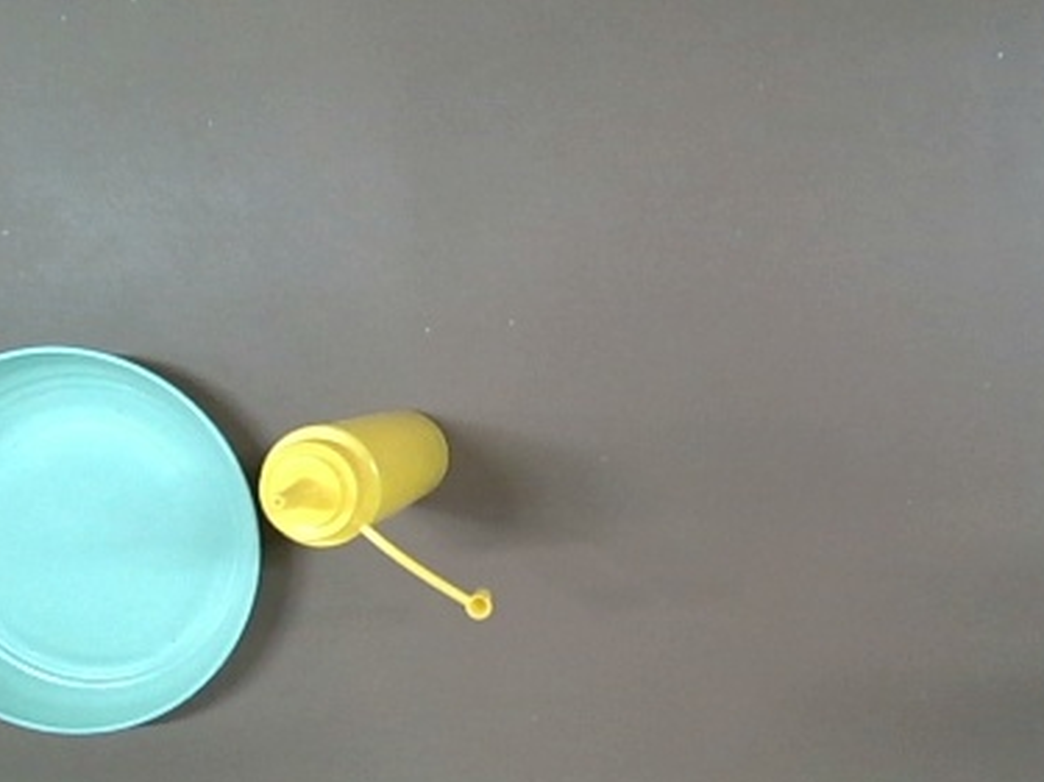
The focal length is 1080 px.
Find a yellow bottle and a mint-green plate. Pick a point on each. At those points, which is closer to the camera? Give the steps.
Yellow bottle: at (341, 477), depth ~ 41.0 cm
Mint-green plate: at (68, 552), depth ~ 56.1 cm
Depths: 41.0 < 56.1
Answer: yellow bottle
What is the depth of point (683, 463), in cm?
55.4
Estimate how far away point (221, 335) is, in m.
0.553
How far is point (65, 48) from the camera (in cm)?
54.0
